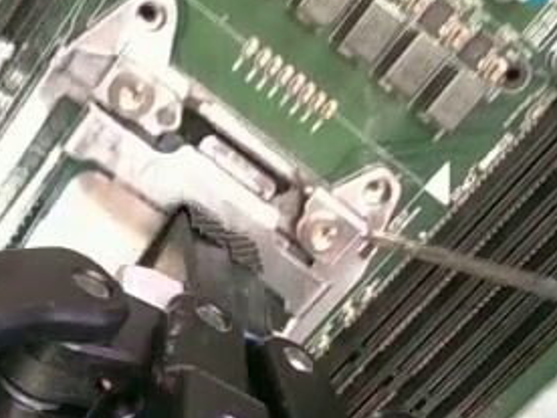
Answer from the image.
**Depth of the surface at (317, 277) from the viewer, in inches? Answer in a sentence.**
Along the camera's viewing axis, the surface at (317, 277) is 6.5 in out.

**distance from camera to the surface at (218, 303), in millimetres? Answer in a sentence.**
The depth of the surface at (218, 303) is 135 mm.

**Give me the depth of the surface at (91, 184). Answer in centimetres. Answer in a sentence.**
From the lens, the surface at (91, 184) is about 15.0 cm away.

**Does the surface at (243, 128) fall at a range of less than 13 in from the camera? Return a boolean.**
true

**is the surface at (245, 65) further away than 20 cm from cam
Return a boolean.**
false

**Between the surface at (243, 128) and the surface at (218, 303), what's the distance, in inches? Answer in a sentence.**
Going straight from the surface at (243, 128) to the surface at (218, 303) covers 1.5 in.

